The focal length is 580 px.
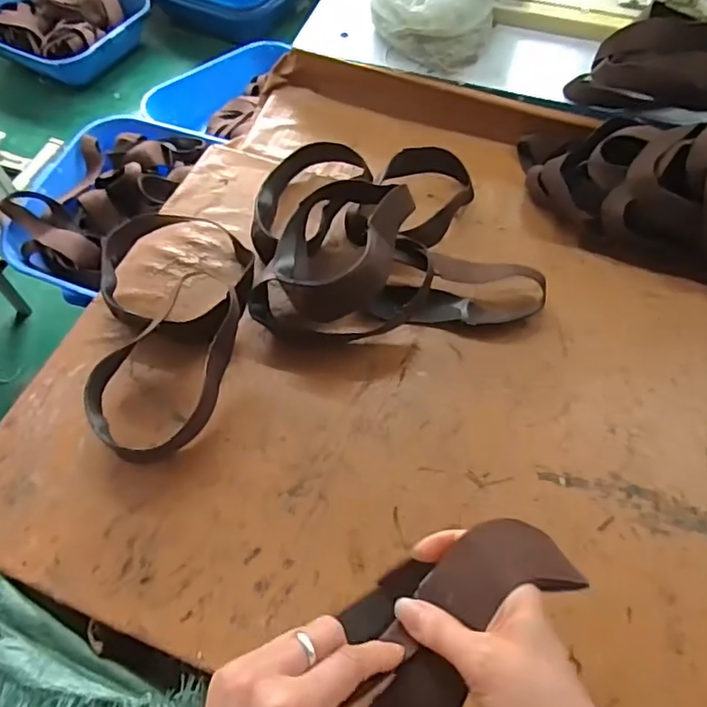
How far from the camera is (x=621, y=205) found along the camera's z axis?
81.3cm

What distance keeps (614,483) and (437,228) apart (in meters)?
0.409

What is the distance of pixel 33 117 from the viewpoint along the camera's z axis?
6.495 feet

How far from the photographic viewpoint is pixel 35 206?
4.262 feet

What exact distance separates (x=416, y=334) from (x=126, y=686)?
20.45 inches

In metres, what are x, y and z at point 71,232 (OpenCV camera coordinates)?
(-0.652, -0.280, 1.320)

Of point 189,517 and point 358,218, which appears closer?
point 189,517

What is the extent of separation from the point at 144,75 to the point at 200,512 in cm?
206.3

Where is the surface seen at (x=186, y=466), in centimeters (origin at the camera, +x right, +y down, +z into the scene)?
(-19.7, 13.2, 69.0)

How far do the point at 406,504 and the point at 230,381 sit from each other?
267 mm

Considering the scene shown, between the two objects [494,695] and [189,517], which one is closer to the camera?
[494,695]

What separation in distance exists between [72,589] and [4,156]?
161.7 cm

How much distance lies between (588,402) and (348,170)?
0.515m

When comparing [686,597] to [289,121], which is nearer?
[686,597]

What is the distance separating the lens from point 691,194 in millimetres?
763

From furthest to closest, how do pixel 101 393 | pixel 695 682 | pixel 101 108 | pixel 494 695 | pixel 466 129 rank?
pixel 101 108 → pixel 466 129 → pixel 101 393 → pixel 695 682 → pixel 494 695

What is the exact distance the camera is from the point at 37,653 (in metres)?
0.616

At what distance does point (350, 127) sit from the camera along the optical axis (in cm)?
100.8

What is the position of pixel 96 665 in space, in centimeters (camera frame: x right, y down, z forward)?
(-26.9, 32.6, 62.4)

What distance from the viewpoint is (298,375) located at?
76.9 cm

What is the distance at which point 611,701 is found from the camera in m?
0.595

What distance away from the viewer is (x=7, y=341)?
1549 mm

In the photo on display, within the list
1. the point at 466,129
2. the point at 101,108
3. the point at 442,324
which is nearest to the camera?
the point at 442,324
